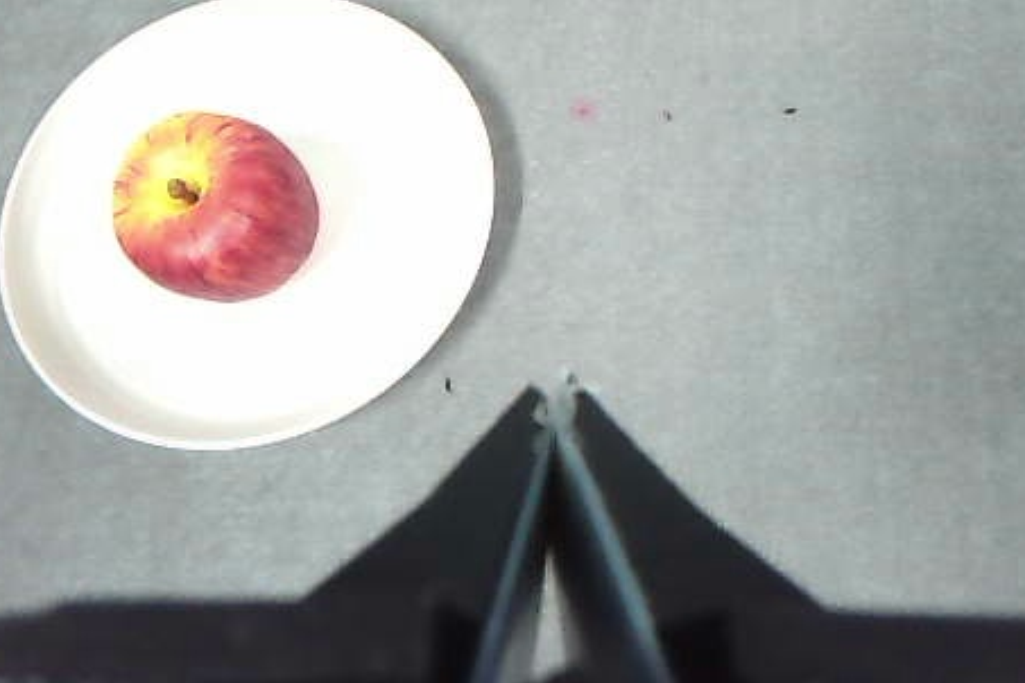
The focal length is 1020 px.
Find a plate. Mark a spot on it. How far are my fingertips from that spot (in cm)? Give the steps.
Where the fingertips would meet: pixel (574, 456), depth: about 12.3 cm
Plate: pixel (177, 372), depth: about 41.2 cm
Ahead = object depth - fingertip depth = 41.2 - 12.3 = 28.9 cm
Right of the fingertips: about -15.7 cm
Down from the fingertips: about 3.5 cm
Distance = sqrt(ahead^2 + right^2 + down^2) = sqrt(28.9^2 + (-15.7)^2 + 3.5^2) = 33.1 cm
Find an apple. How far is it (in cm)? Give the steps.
Position in the image: (218, 215)
Opposite edges: (119, 175), (312, 240)
Span in pixels = sqrt((312 - 119)^2 + (240 - 175)^2) = 204 px
Physical span: about 7.3 cm
Distance from the camera = focal length * physical span / span in pixels = 1020 * 7.3 / 204 = 36.5 cm
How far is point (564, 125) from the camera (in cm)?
44.6
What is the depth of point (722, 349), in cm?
40.2
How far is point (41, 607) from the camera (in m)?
0.38
